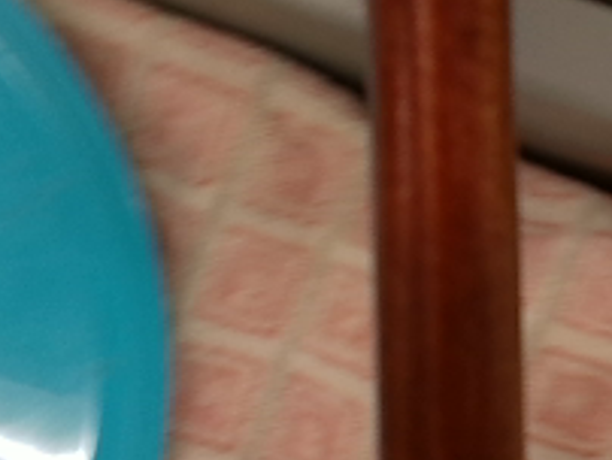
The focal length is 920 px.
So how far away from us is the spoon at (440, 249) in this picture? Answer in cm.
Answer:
7.1 cm or so.
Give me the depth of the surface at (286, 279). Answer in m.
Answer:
It's roughly 0.171 m from the lens.
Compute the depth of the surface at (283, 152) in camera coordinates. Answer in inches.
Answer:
The depth is 6.5 in.
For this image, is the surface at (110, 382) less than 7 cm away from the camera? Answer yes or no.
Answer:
No.
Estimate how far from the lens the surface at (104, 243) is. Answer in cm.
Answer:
Looks like 16.3 cm.
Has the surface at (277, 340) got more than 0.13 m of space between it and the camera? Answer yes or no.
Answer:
Yes.
